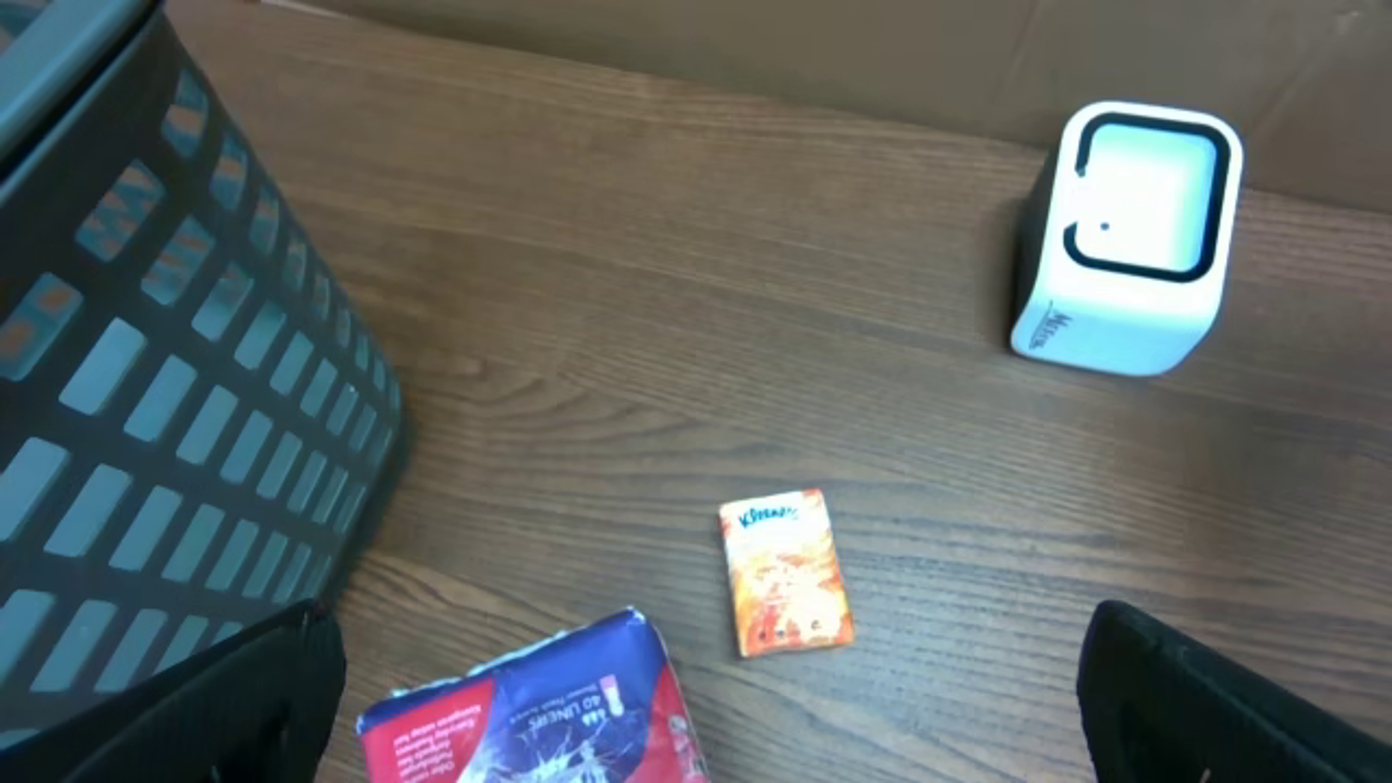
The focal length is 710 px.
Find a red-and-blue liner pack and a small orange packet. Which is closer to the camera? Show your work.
Red-and-blue liner pack: pixel (562, 714), depth ~ 29.3 cm
Small orange packet: pixel (779, 551), depth ~ 34.2 cm
Depths: 29.3 < 34.2
Closer: red-and-blue liner pack
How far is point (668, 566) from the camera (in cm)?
37.2
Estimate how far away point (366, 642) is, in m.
0.365
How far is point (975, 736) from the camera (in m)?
0.330
